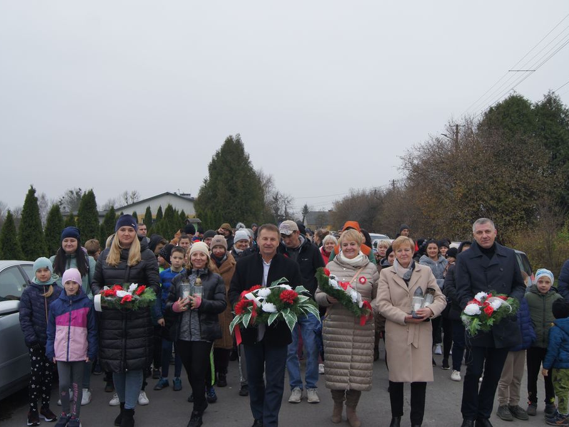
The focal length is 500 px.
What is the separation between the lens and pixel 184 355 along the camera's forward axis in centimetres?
569

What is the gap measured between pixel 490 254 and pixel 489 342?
94 cm

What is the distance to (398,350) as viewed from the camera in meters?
5.24

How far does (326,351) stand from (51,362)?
324 centimetres

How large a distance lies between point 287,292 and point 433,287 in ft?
5.40

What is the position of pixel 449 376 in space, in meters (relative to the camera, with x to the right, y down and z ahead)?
(2.66, 2.63, 8.03)

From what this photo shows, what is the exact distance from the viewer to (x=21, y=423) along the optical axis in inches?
230

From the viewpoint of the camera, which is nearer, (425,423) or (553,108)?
(425,423)

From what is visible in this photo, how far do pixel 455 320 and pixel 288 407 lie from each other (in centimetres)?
309

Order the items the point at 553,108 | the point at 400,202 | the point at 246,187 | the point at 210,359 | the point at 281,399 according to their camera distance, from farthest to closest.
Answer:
the point at 246,187 > the point at 400,202 > the point at 553,108 > the point at 210,359 > the point at 281,399

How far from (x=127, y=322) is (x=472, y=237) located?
1908 cm

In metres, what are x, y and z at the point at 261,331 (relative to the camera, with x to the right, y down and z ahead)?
(-0.23, 1.18, 5.00)

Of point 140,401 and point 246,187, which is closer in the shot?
point 140,401

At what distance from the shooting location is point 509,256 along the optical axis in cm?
546

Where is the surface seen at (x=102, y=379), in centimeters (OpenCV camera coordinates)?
(-286, 260, 790)

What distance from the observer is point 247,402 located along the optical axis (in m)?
6.68

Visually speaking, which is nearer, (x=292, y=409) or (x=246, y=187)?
(x=292, y=409)

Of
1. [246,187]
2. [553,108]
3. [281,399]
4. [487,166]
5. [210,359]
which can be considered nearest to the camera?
[281,399]

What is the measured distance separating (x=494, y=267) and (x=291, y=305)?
2317mm

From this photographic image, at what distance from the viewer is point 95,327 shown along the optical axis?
5656mm

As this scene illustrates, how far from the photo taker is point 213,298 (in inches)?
227

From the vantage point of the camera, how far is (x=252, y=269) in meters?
5.31

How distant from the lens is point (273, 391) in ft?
16.4
